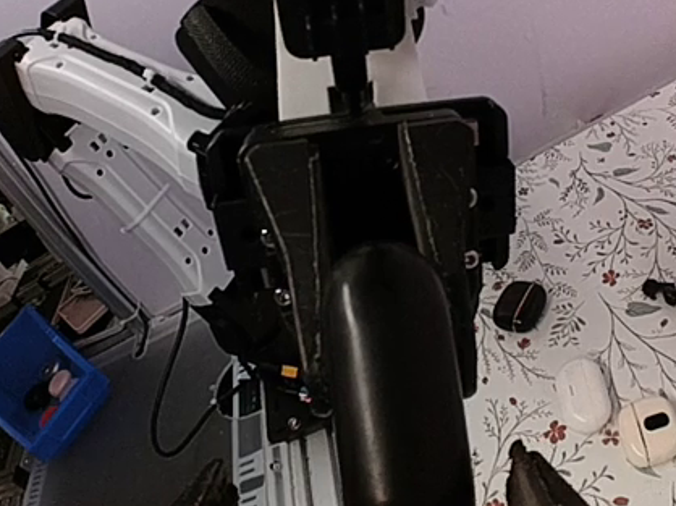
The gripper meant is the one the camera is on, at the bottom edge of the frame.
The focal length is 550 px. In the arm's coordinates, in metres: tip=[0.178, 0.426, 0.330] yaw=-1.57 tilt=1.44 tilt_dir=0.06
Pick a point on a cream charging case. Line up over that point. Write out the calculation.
Cream charging case: pixel (583, 393)
Where the gripper would land: (371, 482)
Gap right in the picture ≈ 0.046 m
Gap up in the picture ≈ 0.190 m
Picture right, in the arm's axes = (cos(yaw), sin(yaw)) = (cos(-1.57), sin(-1.57)) = (0.001, -1.000)
Picture up, in the arm's axes = (-sin(yaw), cos(yaw)) = (1.000, 0.001)
Move = gap right × picture right + gap up × picture up = 0.046 × (0.001, -1.000) + 0.190 × (1.000, 0.001) = (0.190, -0.046) m
Target = tip + move = (0.178, 0.426) + (0.190, -0.046) = (0.368, 0.380) m
Distance to move = √(0.190² + (-0.046)²) = 0.195 m
Already lined up (within 0.02 m)? 0.195 ≥ 0.02, so no
